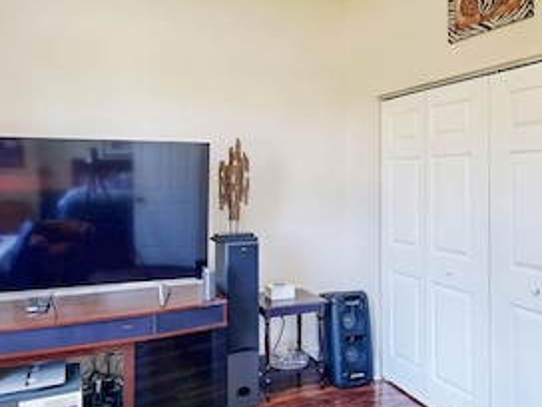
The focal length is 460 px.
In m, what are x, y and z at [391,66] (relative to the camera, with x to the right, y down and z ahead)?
(0.77, -0.89, 2.92)

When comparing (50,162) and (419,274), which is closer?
(50,162)

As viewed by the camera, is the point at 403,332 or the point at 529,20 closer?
the point at 529,20

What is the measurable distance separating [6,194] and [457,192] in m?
2.36

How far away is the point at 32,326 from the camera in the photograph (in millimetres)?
2066

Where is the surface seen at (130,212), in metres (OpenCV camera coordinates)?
(-0.77, 0.04, 2.46)

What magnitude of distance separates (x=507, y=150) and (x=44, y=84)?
253 centimetres

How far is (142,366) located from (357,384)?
4.90 ft

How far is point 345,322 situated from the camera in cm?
310

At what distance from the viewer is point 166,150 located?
2.51 m

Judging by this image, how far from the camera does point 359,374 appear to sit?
3115mm

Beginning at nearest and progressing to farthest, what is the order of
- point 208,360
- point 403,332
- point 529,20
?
point 529,20 → point 208,360 → point 403,332

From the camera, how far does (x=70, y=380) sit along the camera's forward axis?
89.5 inches

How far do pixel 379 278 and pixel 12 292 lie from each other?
2221 millimetres

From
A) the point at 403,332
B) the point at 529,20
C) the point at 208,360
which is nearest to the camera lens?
the point at 529,20

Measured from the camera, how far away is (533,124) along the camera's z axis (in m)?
2.16

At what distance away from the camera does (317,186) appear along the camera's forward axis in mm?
3388

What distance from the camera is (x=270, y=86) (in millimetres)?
3198

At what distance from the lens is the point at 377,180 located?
3.16 metres

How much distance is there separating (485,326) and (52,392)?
2.17m

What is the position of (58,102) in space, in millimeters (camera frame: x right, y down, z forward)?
(-1255, -600, 2617)

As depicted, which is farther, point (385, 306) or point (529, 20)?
point (385, 306)

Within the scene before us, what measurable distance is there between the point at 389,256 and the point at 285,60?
154cm
